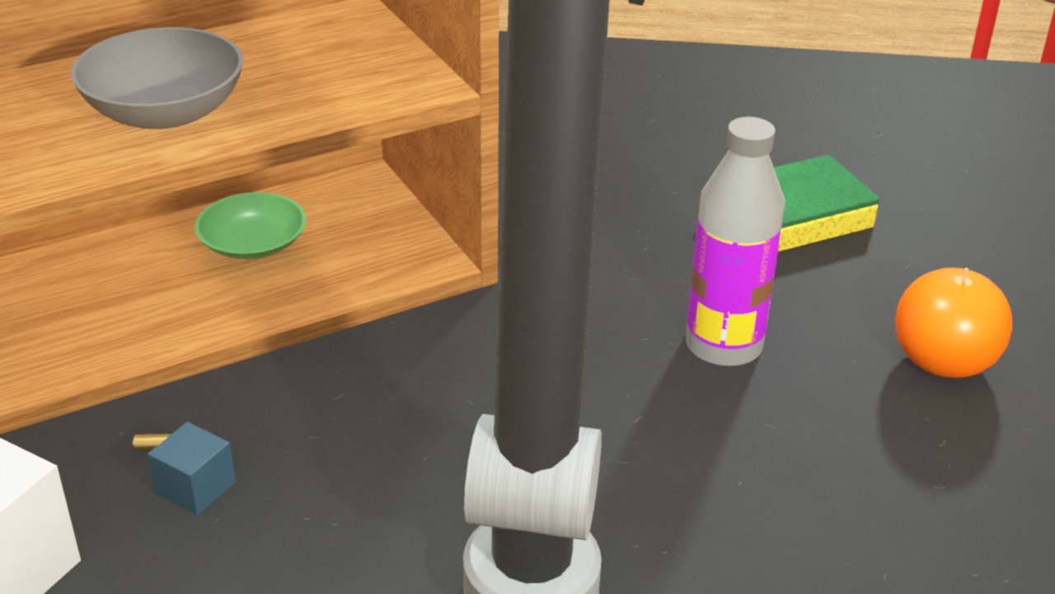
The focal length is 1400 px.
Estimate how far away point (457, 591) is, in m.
0.825
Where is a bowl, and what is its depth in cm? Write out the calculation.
Location: (250, 224)
Edges: (194, 225), (304, 225)
Apparent size = 304 - 194 = 110 px
Actual size ≈ 8.3 cm
Distance from the camera = focal length × actual size / apparent size = 1400 × 8.3 / 110 = 105.6 cm
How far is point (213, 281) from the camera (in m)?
1.042
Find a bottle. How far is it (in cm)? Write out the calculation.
Location: (736, 249)
Edges: (696, 236), (778, 245)
Apparent size = √((778 - 696)² + (245 - 236)²) = 82 px
Actual size ≈ 5.5 cm
Distance from the camera = focal length × actual size / apparent size = 1400 × 5.5 / 82 = 93.9 cm
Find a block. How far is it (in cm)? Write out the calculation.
Location: (191, 468)
Edges: (160, 495), (223, 439)
Apparent size = √((223 - 160)² + (495 - 439)²) = 84 px
Actual size ≈ 5.4 cm
Distance from the camera = focal length × actual size / apparent size = 1400 × 5.4 / 84 = 90.0 cm
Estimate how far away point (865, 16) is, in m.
3.236
